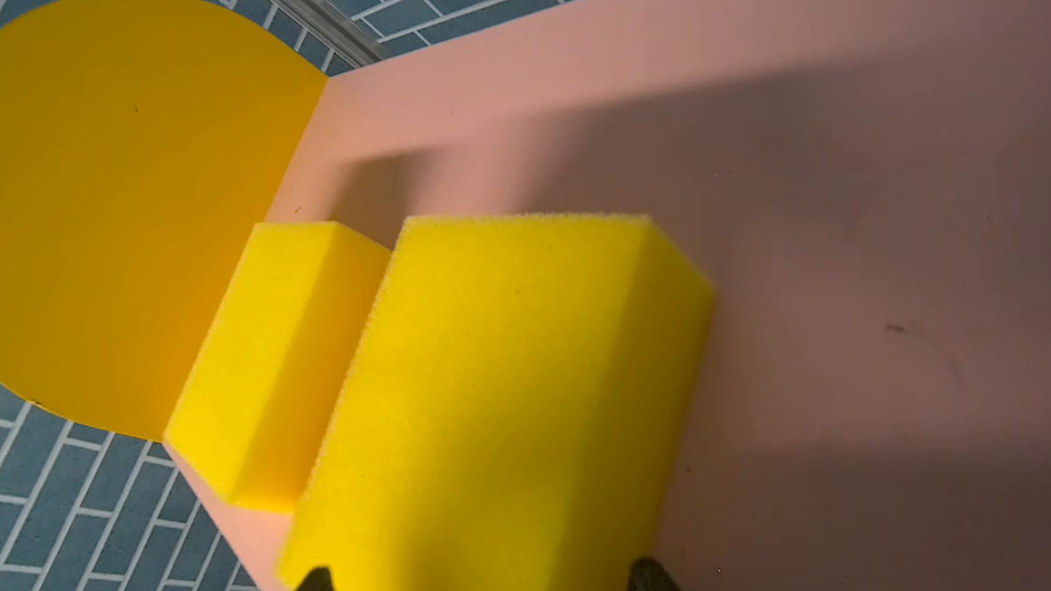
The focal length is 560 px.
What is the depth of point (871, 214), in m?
0.099
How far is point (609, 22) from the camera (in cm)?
16.9
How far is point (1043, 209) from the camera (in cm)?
8.4
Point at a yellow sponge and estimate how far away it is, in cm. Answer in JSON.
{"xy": [479, 506], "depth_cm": 9.7}
